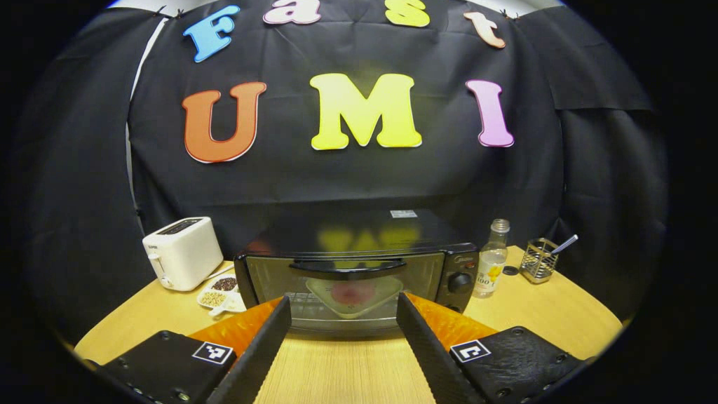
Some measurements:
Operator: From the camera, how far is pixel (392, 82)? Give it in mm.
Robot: ~595 mm
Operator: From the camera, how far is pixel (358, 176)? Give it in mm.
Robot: ~625 mm
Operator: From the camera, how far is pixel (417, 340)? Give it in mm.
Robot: ~94 mm
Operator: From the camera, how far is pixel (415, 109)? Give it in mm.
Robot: ~612 mm
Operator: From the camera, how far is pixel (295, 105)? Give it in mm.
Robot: ~585 mm
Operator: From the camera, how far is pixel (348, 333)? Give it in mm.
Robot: ~286 mm
